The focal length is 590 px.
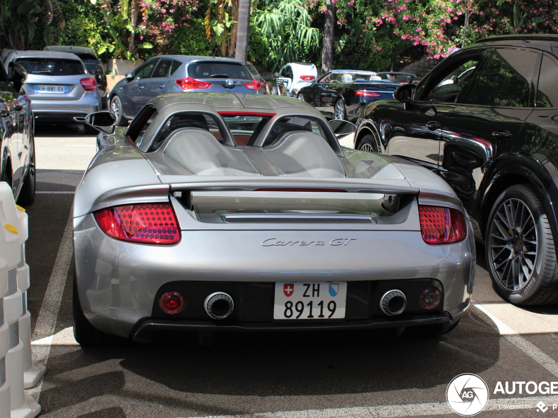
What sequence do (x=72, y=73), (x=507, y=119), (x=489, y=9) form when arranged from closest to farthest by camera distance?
1. (x=507, y=119)
2. (x=72, y=73)
3. (x=489, y=9)

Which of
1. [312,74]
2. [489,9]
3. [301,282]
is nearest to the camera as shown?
[301,282]

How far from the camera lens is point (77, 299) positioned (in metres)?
2.58

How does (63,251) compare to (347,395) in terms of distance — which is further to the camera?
(63,251)

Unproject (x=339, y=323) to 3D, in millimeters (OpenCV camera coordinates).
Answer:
(251, 473, 2423)

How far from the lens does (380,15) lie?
26.6m

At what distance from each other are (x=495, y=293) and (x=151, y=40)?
903 inches

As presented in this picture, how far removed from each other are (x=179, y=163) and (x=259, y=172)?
419mm

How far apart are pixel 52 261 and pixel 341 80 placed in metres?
13.0

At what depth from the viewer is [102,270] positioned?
234 centimetres

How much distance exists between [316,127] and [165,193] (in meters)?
3.16

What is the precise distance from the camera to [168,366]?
2.68m

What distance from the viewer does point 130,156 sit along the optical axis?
114 inches

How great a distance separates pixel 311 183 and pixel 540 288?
1.76 metres

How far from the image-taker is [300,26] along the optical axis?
26143 mm

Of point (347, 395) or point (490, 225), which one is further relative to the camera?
point (490, 225)

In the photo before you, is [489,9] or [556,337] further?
[489,9]

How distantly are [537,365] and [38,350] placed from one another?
2404 mm

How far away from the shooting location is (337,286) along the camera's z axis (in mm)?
2375

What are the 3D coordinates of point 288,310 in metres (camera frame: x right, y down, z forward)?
(0.04, 0.41, 2.37)

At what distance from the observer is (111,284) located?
7.64 feet

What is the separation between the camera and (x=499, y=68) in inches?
170

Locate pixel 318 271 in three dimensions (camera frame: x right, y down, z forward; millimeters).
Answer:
(154, 248, 2322)
